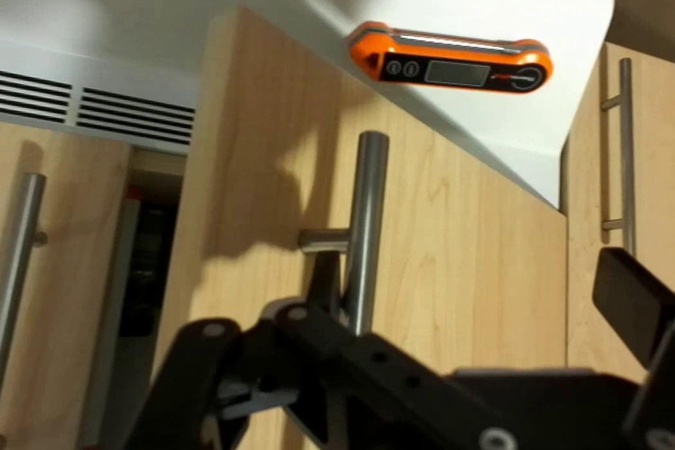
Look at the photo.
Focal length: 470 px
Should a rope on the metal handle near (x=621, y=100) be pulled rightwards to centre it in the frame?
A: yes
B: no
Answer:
B
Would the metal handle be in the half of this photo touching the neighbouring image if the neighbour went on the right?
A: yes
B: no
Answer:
A
